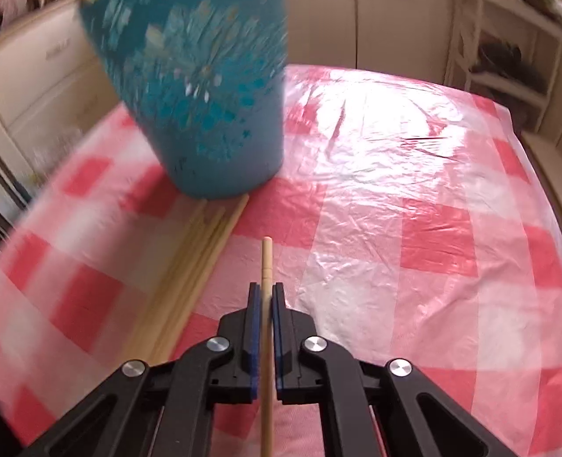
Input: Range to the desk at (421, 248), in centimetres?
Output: 15.5 cm
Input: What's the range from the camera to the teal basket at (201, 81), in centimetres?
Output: 11.7 cm
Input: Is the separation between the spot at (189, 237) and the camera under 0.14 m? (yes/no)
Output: No
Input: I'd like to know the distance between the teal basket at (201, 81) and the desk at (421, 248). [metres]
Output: 0.159 m
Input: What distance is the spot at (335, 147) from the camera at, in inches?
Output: 8.6 in
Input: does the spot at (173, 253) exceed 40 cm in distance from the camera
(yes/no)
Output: No
